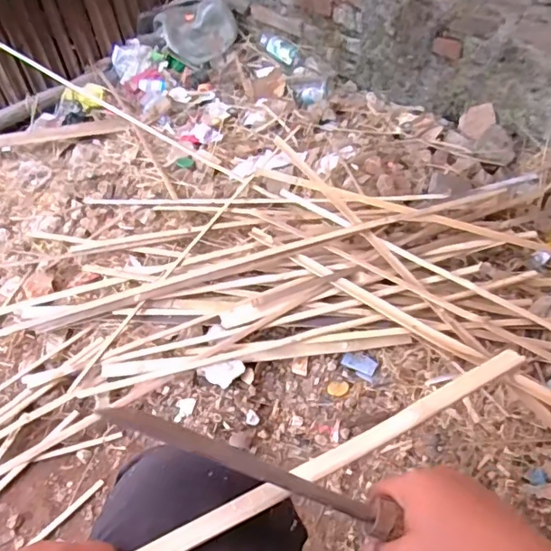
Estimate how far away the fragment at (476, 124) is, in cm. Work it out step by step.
Edge pixels: (460, 133), (492, 104)
Actual size ≈ 10.4 cm
Apparent size = √((492 - 460)² + (133 - 104)²) = 43 px
Focal length ≈ 520 px
Depth = focal length · actual size / apparent size = 520 · 10.4 / 43 = 125.8 cm
